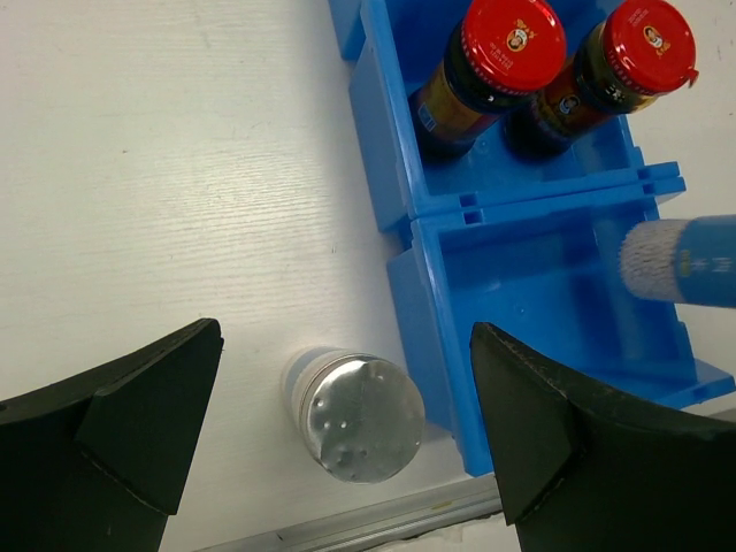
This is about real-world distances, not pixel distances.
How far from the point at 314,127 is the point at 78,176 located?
18.0 cm

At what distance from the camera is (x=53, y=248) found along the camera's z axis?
0.316 metres

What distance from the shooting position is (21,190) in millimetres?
316

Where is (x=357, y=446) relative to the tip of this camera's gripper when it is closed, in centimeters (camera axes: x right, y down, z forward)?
(0.4, 5.7, 5.1)

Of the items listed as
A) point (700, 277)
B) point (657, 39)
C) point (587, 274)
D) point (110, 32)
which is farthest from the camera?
point (587, 274)

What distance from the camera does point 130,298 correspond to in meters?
0.325

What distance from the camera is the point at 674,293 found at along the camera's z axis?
28.2 centimetres

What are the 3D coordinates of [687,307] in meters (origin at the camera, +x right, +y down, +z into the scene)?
(0.322, 0.027, 0.438)

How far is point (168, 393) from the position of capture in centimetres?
11.2

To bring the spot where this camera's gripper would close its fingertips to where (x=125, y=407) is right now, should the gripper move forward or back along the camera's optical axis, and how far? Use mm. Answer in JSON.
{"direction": "back", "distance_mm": 57}

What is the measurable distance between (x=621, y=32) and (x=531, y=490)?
30.0 centimetres

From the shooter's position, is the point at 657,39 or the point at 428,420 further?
the point at 428,420

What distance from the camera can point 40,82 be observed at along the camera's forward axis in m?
0.325

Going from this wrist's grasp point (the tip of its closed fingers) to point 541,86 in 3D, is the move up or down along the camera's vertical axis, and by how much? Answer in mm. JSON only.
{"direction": "up", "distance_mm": 131}

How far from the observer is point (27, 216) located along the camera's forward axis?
1.032 feet

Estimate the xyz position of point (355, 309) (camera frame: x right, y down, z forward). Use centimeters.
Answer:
(-0.3, 2.4, 36.3)

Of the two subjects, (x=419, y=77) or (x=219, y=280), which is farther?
(x=419, y=77)

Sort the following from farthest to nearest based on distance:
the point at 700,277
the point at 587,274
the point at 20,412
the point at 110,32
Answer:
the point at 587,274
the point at 110,32
the point at 700,277
the point at 20,412

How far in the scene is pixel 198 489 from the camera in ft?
1.056

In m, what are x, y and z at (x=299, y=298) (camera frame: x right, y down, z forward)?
(-0.047, 0.014, 0.353)

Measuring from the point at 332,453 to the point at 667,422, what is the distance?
0.154 metres

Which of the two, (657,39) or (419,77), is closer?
(657,39)

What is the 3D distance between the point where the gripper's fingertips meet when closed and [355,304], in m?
0.214

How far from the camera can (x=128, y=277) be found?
326mm

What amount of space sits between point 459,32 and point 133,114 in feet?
0.794

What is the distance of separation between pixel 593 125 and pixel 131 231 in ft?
1.164

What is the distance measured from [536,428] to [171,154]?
13.06 inches
